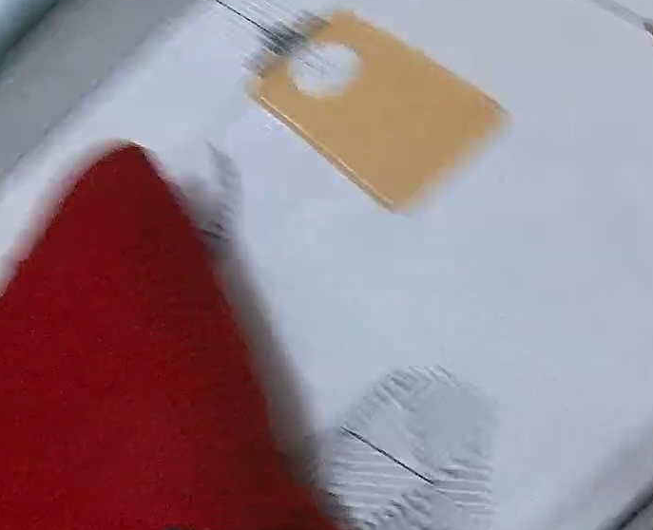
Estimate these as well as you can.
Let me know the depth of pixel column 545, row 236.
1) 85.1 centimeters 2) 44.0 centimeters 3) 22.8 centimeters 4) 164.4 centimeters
3)
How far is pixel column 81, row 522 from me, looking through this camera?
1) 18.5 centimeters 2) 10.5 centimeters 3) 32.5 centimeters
1)
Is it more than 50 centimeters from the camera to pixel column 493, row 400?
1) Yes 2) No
2)
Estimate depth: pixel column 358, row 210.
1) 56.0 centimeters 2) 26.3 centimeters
2)
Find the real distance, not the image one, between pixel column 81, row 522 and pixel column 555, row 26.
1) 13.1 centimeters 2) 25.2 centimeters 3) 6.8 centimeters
2)
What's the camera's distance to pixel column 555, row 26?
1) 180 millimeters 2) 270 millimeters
2)
